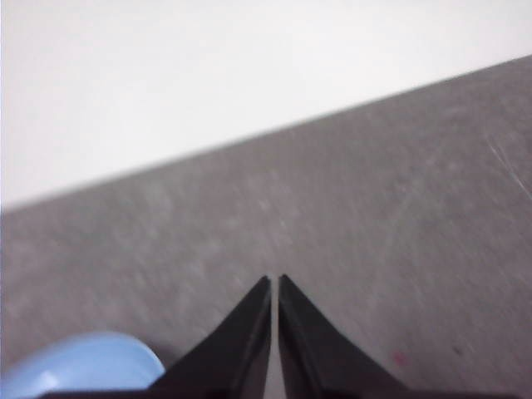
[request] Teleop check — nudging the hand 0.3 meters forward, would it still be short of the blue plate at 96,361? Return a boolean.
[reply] False
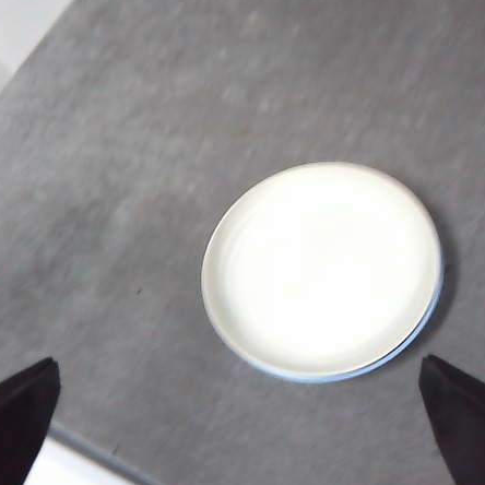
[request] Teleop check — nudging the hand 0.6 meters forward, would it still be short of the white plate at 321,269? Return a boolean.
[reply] False
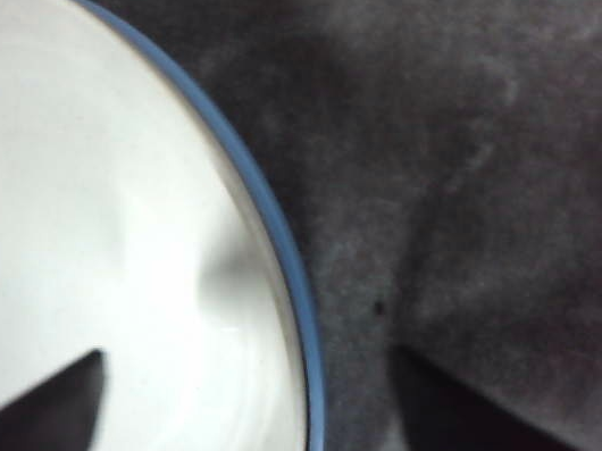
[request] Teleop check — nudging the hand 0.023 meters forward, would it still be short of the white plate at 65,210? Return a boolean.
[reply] True
